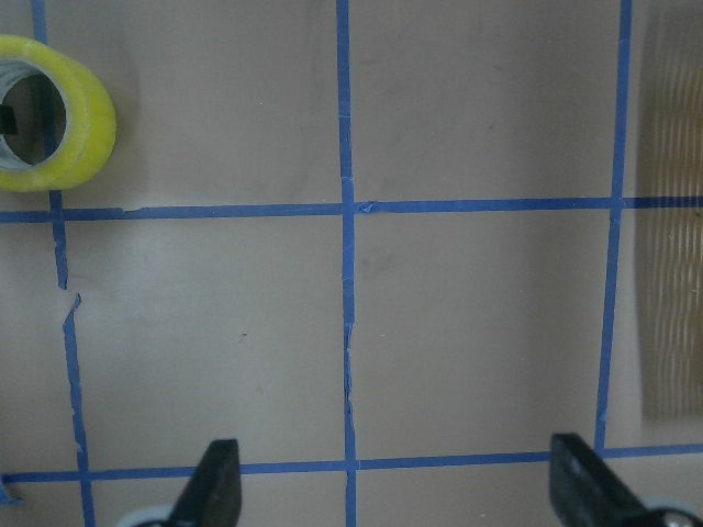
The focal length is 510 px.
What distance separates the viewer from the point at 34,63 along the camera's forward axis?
36.5 cm

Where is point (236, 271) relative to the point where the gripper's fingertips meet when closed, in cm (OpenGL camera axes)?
(-11.4, 5.1, -28.4)

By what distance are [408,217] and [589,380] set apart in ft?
0.758

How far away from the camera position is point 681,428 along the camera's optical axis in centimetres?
49.1

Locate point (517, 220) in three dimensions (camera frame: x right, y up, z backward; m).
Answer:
(0.144, 0.038, -0.450)

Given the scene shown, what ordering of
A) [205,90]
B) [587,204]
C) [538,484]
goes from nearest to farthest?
[205,90], [587,204], [538,484]

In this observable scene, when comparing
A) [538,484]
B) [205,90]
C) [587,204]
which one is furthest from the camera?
[538,484]

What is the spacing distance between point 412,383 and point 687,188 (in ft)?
0.987

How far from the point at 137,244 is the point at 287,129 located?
0.528 ft

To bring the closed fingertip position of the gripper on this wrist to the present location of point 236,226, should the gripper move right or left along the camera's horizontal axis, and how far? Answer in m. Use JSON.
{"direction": "left", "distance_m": 0.112}

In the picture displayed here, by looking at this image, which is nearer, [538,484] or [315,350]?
[315,350]

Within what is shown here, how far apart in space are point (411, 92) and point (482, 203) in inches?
4.43

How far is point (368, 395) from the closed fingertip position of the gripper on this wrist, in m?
0.316

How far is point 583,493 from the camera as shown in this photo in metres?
0.123

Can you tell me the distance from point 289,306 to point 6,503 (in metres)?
0.321

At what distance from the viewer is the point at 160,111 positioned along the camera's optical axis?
1.379 feet

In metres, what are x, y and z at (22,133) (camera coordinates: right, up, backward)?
(-0.272, 0.107, -0.418)

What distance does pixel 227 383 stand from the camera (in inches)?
18.13

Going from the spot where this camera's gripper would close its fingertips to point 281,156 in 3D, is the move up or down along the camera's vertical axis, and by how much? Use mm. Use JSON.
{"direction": "up", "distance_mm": 148}

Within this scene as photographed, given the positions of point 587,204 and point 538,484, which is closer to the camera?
point 587,204

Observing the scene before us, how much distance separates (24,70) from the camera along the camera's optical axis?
1.314 ft

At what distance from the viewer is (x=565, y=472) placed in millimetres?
134

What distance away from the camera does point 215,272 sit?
444mm

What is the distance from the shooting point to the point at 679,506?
0.503m

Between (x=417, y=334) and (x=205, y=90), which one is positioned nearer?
(x=205, y=90)

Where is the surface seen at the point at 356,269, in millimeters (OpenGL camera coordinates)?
(2, -5, -450)

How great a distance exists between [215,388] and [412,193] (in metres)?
0.247
